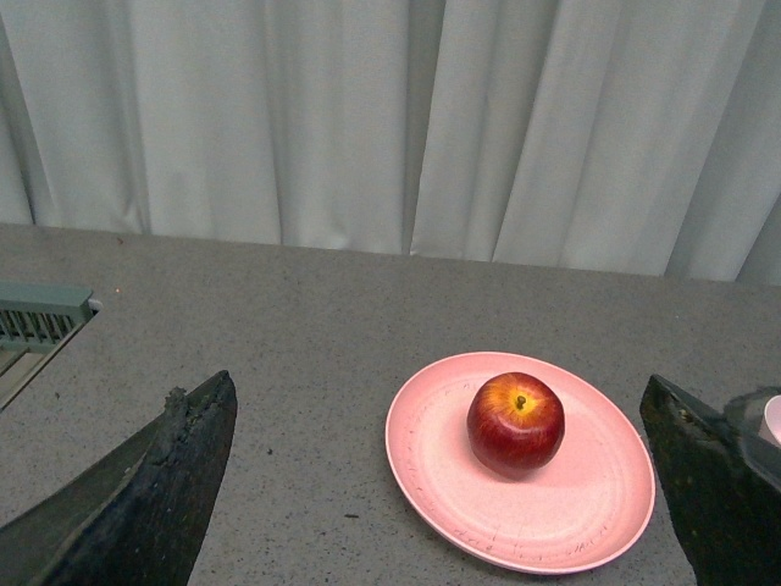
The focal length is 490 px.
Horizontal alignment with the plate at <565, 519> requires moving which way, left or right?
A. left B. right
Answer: B. right
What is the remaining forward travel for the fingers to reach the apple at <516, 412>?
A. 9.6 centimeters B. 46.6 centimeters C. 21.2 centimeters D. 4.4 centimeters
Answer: C. 21.2 centimeters
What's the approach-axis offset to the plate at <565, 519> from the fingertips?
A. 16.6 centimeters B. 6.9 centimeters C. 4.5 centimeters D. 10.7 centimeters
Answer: A. 16.6 centimeters
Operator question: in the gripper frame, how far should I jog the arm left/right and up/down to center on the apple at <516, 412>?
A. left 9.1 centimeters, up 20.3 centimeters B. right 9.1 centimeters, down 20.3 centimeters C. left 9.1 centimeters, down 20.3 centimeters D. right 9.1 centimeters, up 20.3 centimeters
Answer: B. right 9.1 centimeters, down 20.3 centimeters
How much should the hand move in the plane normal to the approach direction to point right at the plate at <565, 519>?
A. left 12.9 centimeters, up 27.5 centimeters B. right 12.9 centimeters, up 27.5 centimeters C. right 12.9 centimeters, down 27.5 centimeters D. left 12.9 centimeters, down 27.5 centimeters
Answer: C. right 12.9 centimeters, down 27.5 centimeters
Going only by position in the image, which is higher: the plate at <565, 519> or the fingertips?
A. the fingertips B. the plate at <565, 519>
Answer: A. the fingertips
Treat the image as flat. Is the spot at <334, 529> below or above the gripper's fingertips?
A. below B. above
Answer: A. below
